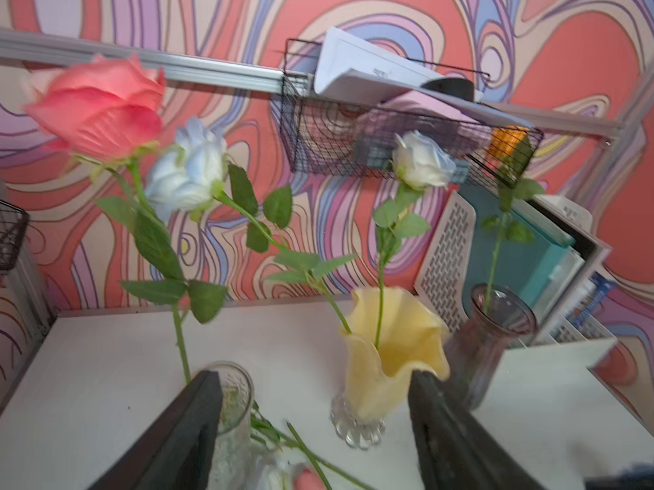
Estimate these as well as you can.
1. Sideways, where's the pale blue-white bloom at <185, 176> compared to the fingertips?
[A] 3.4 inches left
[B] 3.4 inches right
A
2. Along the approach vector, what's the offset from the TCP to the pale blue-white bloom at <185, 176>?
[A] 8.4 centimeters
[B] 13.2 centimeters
B
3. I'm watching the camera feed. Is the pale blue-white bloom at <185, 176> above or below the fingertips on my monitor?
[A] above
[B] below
A
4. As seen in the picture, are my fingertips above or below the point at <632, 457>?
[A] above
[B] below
A
